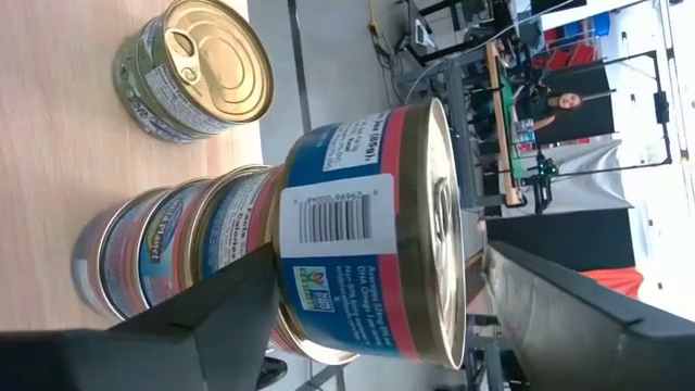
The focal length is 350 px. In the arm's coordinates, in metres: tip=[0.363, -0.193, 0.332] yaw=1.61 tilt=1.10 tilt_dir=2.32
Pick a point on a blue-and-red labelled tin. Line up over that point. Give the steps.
Blue-and-red labelled tin: pixel (160, 243)
Spot straight below the gripper: (108, 269)
Gap right in the image: about -0.022 m, ignoring height (the point only appears right of the landing spot because of the viewpoint)
Gap up in the image: about 0.008 m
Image right, in the arm's axes = (cos(yaw), sin(yaw)) = (cos(1.61), sin(1.61)) = (-0.039, 0.999)
Image up, in the arm's axes = (-sin(yaw), cos(yaw)) = (-0.999, -0.039)
Move = gap right * image right + gap up * image up = -0.022 * (-0.039, 0.999) + 0.008 * (-0.999, -0.039) = (-0.007, -0.022) m
New position = tip + move = (0.363, -0.193) + (-0.007, -0.022) = (0.356, -0.215) m
Distance to move = sqrt((-0.007)^2 + (-0.022)^2) = 0.023 m
Lined up to begin with (within 0.02 m)? 0.023 >= 0.02, so no
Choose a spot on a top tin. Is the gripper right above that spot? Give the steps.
Top tin: pixel (215, 52)
Spot straight below the gripper: (108, 269)
Gap right in the image: about 0.014 m
Gap up in the image: about 0.138 m
Image right, in the arm's axes = (cos(yaw), sin(yaw)) = (cos(1.61), sin(1.61)) = (-0.039, 0.999)
Image up, in the arm's axes = (-sin(yaw), cos(yaw)) = (-0.999, -0.039)
Move = gap right * image right + gap up * image up = 0.014 * (-0.039, 0.999) + 0.138 * (-0.999, -0.039) = (-0.138, 0.009) m
New position = tip + move = (0.363, -0.193) + (-0.138, 0.009) = (0.225, -0.184) m
Distance to move = sqrt((-0.138)^2 + 0.009^2) = 0.138 m
Lined up (within 0.02 m)? 0.138 >= 0.02, so no
